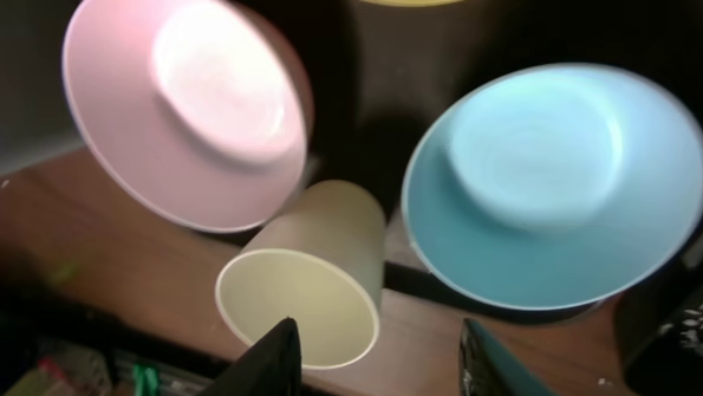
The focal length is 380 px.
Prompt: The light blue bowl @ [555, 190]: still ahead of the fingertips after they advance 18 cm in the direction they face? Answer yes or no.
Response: no

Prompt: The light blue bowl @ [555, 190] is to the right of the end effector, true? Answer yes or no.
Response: yes

